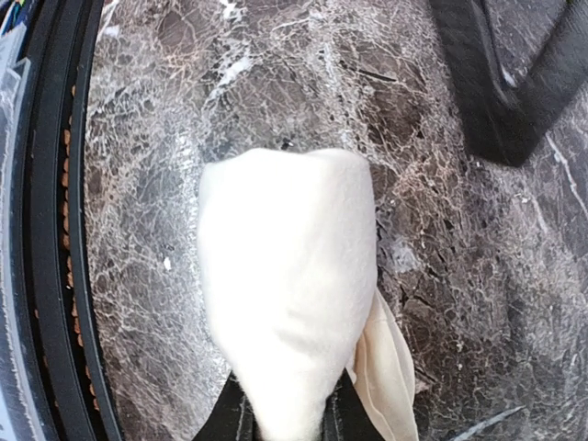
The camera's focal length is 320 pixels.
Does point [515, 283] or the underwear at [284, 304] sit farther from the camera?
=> point [515, 283]
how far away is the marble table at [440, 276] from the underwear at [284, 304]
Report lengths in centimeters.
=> 7.4
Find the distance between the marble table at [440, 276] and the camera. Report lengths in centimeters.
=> 11.0
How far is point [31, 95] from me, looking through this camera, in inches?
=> 5.6
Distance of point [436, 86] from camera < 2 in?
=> No.
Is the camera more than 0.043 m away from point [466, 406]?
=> Yes.
